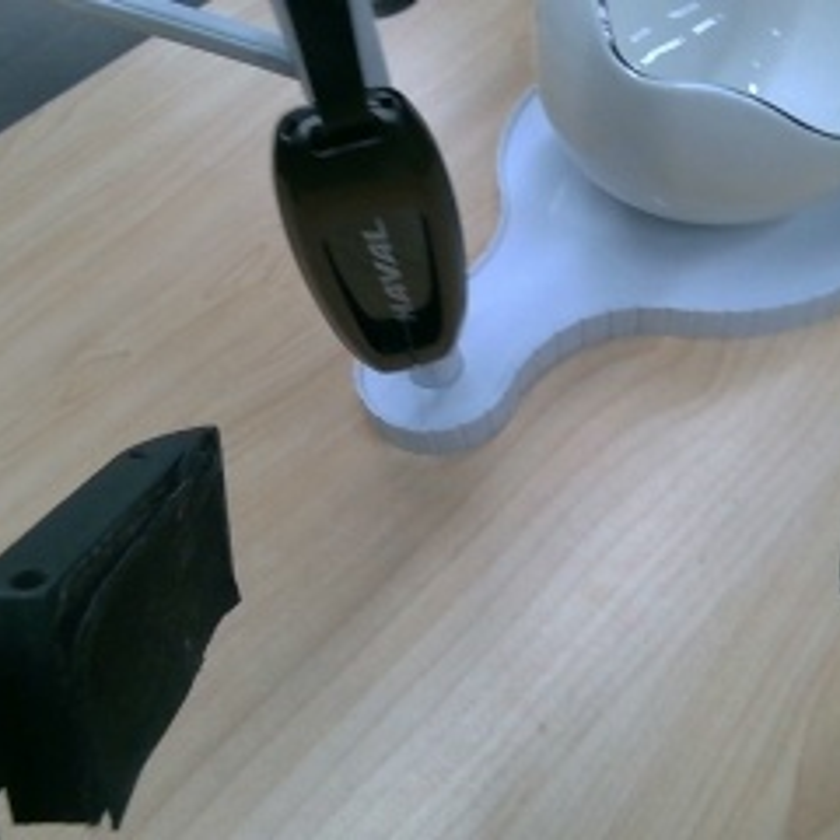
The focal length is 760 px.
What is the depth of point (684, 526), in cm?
24.0
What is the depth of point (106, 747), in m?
0.070
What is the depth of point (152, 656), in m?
0.078
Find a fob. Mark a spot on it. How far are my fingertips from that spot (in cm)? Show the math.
Where the fingertips would meet: pixel (520, 470), depth: about 11.4 cm
Fob: pixel (365, 194), depth: about 16.7 cm
Ahead = object depth - fingertip depth = 16.7 - 11.4 = 5.3 cm
Right of the fingertips: about -2.9 cm
Down from the fingertips: about -5.7 cm
Straight-line distance = sqrt(ahead^2 + right^2 + down^2) = sqrt(5.3^2 + (-2.9)^2 + (-5.7)^2) = 8.3 cm
